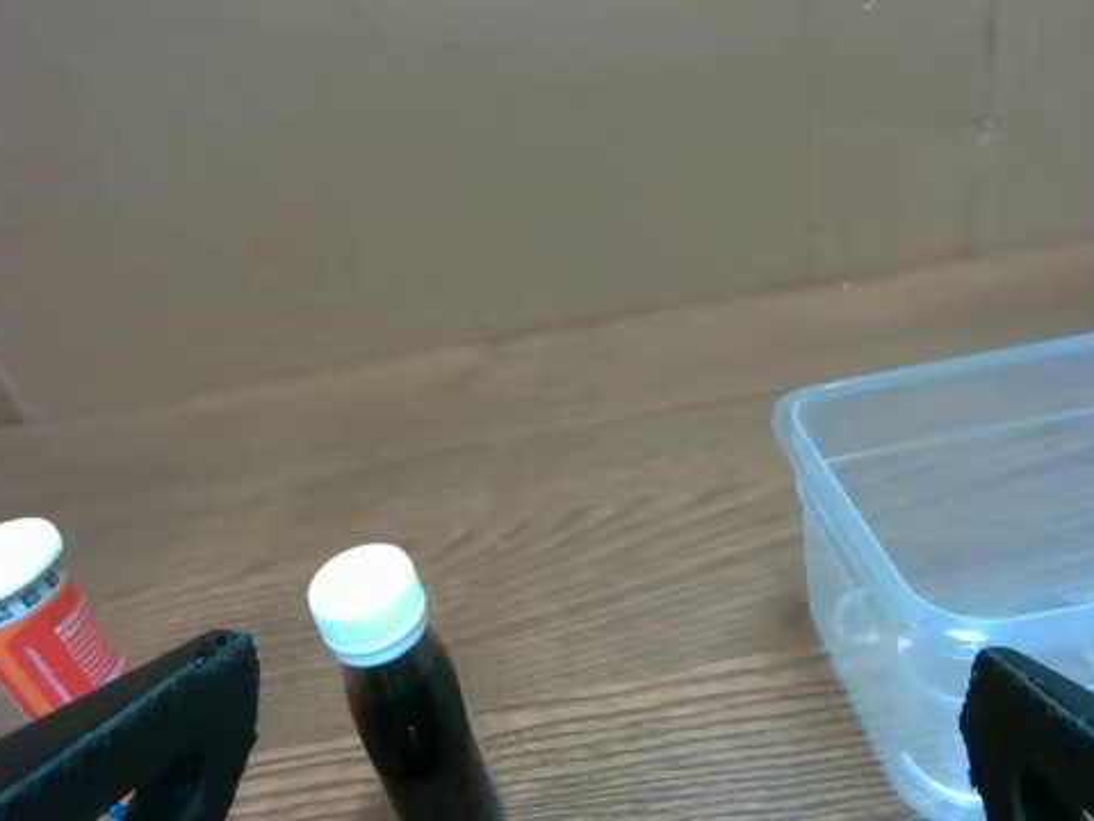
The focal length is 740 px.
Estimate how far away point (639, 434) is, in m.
0.46
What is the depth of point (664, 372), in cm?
53.2
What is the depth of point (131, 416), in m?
0.60
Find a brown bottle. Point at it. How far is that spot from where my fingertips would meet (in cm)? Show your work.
Where the fingertips would meet: at (604, 675), depth ≈ 9.5 cm
Brown bottle: at (365, 594), depth ≈ 20.2 cm
Forward = object depth - fingertip depth = 20.2 - 9.5 = 10.7 cm
Right of the fingertips ≈ -6.6 cm
Down from the fingertips ≈ 1.6 cm
Total distance = sqrt(forward^2 + right^2 + down^2) = sqrt(10.7^2 + (-6.6)^2 + 1.6^2) = 12.7 cm
